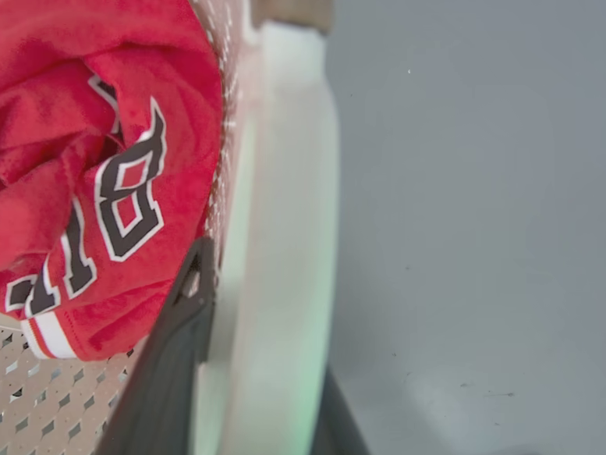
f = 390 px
Query: Find the depth of the spot at (414, 58).
Options: 17.6 inches | 12.5 inches
Result: 17.6 inches
Query: How far away does the spot at (410, 84) sit from the point where this was shot?
Options: 105.6 inches | 32.4 inches | 17.9 inches | 58.5 inches
Result: 17.9 inches
Query: For my depth test, please say which of the spot at (510, 289) and the spot at (447, 55) is the farther object.
Options: the spot at (510, 289) | the spot at (447, 55)
Result: the spot at (510, 289)
Query: does the camera sit more than 7.7 inches from the spot at (416, 129)
Options: Yes | No
Result: Yes
Query: What distance separates the spot at (555, 131) from the camera?
Options: 27.2 inches | 38.4 inches | 19.3 inches | 54.2 inches
Result: 19.3 inches
